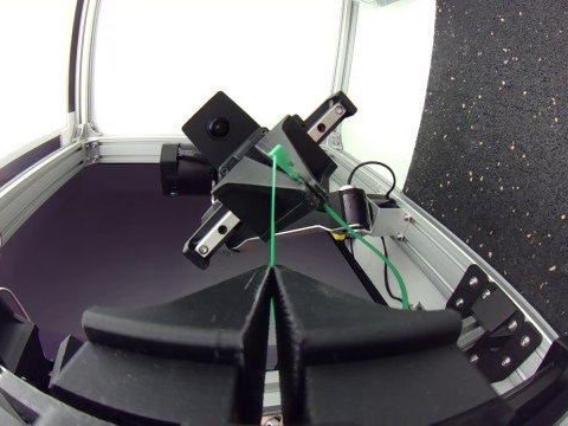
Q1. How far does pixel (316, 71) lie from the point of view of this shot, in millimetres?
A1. The camera sees pixel (316, 71) at a depth of 710 mm.

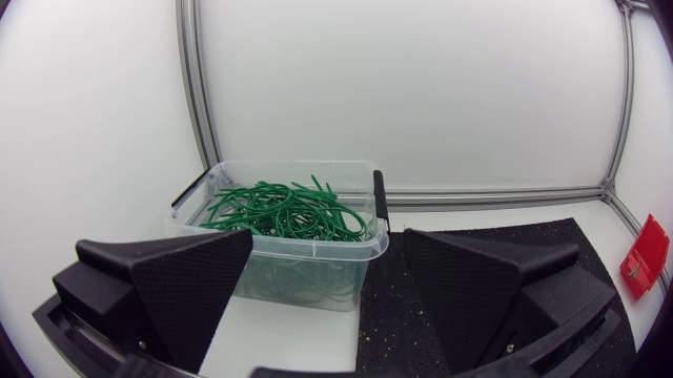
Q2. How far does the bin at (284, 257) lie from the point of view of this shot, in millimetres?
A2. The camera sees the bin at (284, 257) at a depth of 231 mm.

